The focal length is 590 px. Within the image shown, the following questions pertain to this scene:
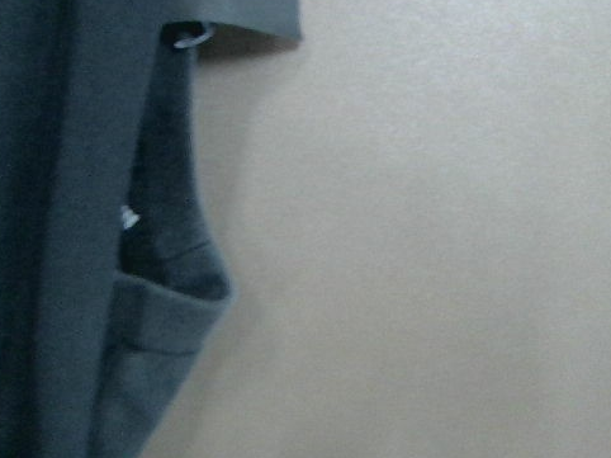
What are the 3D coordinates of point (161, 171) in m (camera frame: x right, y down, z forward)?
(-0.037, -0.015, 0.152)

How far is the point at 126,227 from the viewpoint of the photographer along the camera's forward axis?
0.153 meters

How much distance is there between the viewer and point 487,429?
168 mm

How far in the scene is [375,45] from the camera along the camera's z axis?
16.6cm

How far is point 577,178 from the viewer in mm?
172

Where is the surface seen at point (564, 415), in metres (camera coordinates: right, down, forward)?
(0.076, 0.055, 0.171)

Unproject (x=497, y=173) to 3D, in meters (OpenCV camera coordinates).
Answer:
(0.056, -0.016, 0.169)

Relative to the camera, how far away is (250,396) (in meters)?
0.162

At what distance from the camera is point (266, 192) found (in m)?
0.162

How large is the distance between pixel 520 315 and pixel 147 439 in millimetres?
108

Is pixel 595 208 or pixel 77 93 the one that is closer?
pixel 77 93

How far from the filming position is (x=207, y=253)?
0.153m

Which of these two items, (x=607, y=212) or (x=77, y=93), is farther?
(x=607, y=212)

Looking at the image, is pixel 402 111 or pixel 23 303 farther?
pixel 402 111

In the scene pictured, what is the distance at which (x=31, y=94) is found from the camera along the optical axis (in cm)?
14.3

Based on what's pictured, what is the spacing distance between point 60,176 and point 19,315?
1.40 inches

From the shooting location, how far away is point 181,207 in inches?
6.03

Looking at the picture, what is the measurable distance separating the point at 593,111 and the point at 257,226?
10.7 cm

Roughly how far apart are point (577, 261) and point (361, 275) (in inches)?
2.58

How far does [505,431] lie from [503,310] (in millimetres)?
35

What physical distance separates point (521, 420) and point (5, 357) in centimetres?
13.9
